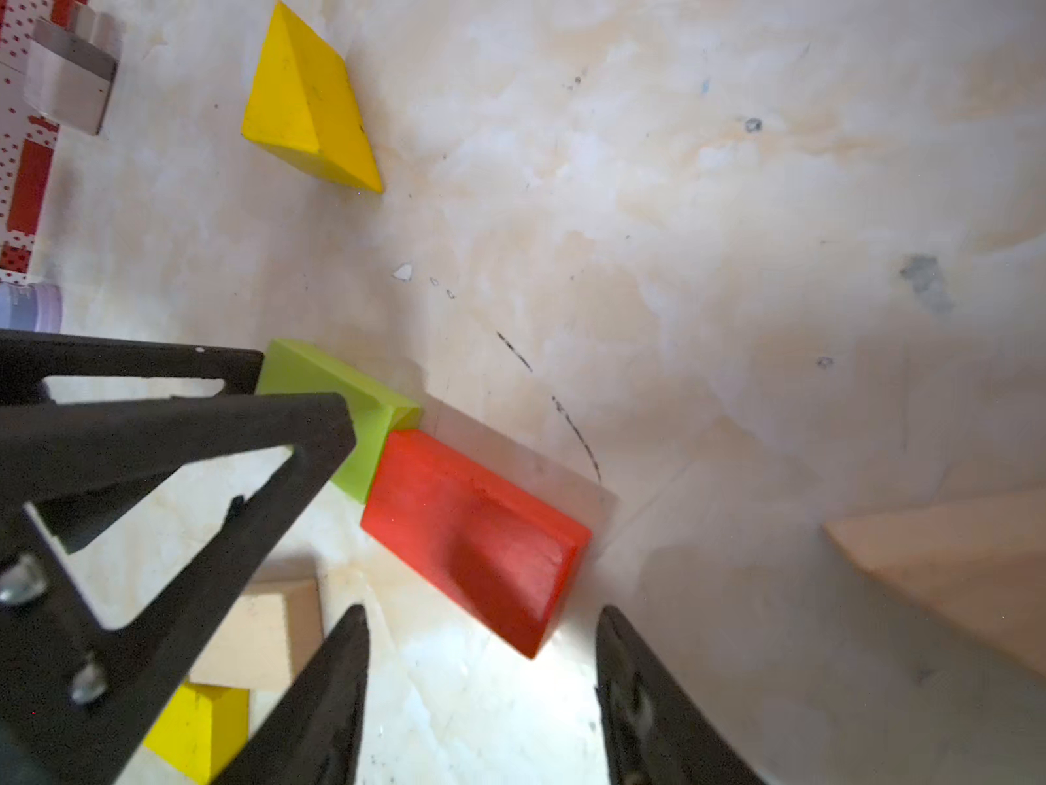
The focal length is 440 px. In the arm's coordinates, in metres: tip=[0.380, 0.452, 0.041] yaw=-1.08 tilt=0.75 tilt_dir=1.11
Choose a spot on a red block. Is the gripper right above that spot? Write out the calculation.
Red block: pixel (455, 523)
Spot straight below the gripper: (496, 621)
Offset right in the image: about -0.011 m
Offset up in the image: about 0.020 m
Image right, in the arm's axes = (cos(yaw), sin(yaw)) = (cos(-1.08), sin(-1.08)) = (0.471, -0.882)
Image up, in the arm's axes = (-sin(yaw), cos(yaw)) = (0.882, 0.471)
Move = offset right * image right + offset up * image up = -0.011 * (0.471, -0.882) + 0.020 * (0.882, 0.471) = (0.012, 0.019) m
New position = tip + move = (0.380, 0.452) + (0.012, 0.019) = (0.392, 0.471) m
Distance to move = sqrt(0.012^2 + 0.019^2) = 0.022 m
Lined up (within 0.02 m)? 0.022 >= 0.02, so no
